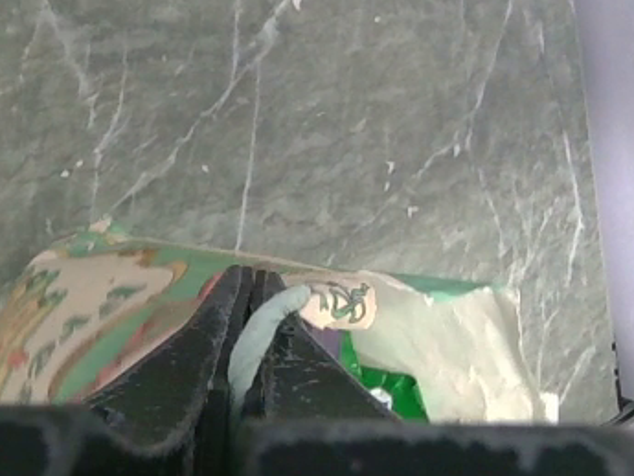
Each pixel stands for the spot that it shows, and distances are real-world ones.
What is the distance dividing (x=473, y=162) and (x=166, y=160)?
291mm

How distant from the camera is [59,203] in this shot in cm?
41.5

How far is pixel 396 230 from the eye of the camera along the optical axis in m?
0.579

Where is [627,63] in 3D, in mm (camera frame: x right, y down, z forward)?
(315, -178, 732)

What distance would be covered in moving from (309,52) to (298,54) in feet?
0.033

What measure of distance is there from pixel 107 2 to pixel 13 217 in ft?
0.462

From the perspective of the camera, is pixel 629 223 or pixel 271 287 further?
pixel 629 223

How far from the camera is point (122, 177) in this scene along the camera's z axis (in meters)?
0.437

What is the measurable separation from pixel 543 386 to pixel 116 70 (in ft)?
1.638

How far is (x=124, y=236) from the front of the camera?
17.22 inches

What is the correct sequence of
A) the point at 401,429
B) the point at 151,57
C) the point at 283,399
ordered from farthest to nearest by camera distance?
the point at 151,57 → the point at 283,399 → the point at 401,429

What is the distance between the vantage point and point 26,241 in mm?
404

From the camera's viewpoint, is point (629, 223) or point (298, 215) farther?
point (629, 223)

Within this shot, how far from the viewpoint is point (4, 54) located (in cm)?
39.0

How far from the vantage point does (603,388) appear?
77.0cm

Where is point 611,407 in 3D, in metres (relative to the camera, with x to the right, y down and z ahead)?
(0.310, 0.178, 0.781)

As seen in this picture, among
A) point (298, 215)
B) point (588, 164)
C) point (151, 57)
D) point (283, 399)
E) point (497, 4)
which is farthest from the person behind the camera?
point (588, 164)

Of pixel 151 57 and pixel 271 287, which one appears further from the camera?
pixel 151 57

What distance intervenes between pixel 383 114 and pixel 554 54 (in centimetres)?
23.3

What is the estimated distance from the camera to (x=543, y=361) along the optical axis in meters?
0.703

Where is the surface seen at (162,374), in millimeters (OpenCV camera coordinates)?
(-19, 17, 90)

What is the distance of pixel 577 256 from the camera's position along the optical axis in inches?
28.82

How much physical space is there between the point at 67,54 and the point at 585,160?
0.527 m
